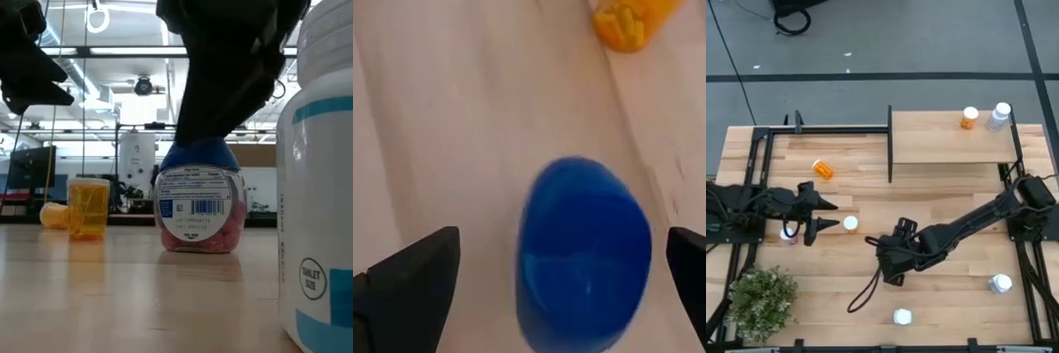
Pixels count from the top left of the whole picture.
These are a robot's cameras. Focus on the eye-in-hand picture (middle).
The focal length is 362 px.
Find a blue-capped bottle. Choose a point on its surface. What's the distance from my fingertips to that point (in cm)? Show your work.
Where the fingertips would meet: pixel (569, 239), depth ≈ 10.9 cm
Blue-capped bottle: pixel (584, 255), depth ≈ 10.4 cm
Ahead = object depth − fingertip depth = 10.4 − 10.9 = -0.5 cm
Right of the fingertips ≈ 0.4 cm
Down from the fingertips ≈ 0.4 cm
Total distance = √(ahead² + right² + down²) = √((-0.5)² + 0.4² + 0.4²) = 0.8 cm
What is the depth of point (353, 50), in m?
0.202
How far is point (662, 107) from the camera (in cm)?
21.6
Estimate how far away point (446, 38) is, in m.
0.209
